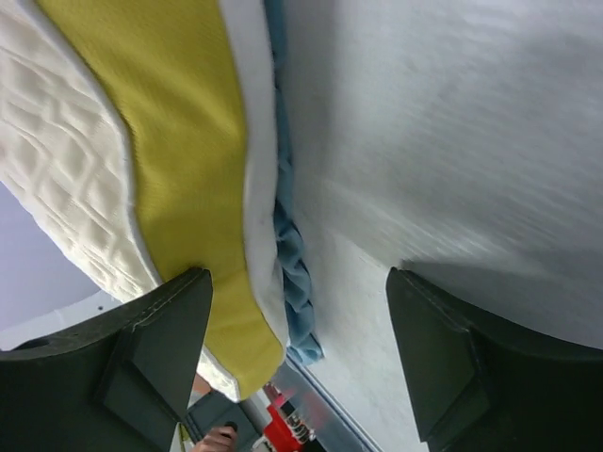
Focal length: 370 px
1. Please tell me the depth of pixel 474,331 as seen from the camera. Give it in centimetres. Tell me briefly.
Depth: 8.1 centimeters.
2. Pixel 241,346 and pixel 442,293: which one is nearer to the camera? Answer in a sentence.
Pixel 442,293 is in front.
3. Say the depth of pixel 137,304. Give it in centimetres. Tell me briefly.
10.0 centimeters or so.
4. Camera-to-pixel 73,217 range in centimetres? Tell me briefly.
Maybe 13.4 centimeters.
